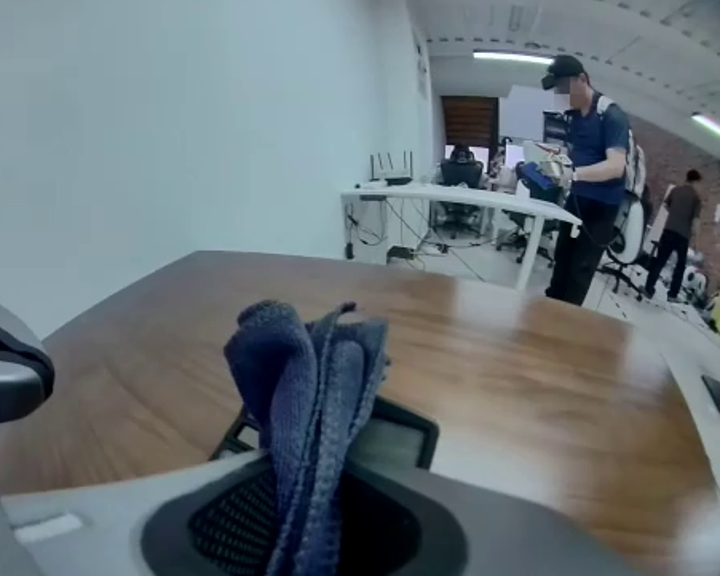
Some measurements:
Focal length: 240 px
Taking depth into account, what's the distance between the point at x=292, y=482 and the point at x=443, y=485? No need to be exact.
~2 inches.
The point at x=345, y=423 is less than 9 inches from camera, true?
Yes.
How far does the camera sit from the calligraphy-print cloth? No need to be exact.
I don't see any calligraphy-print cloth in this image.
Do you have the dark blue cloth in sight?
Yes.
